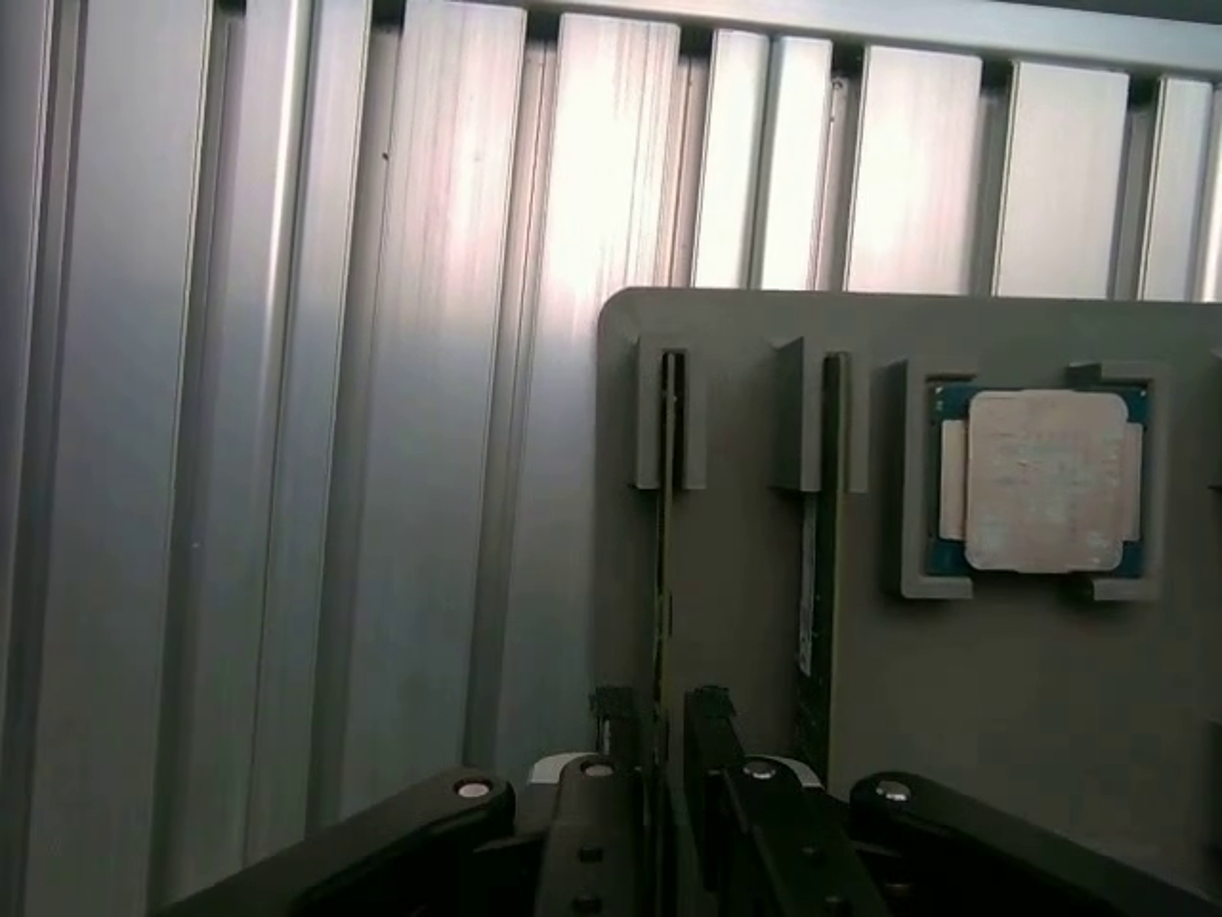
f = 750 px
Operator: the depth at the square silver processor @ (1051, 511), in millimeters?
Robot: ~176 millimeters
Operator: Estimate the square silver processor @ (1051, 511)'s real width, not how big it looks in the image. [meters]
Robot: ~0.038 meters
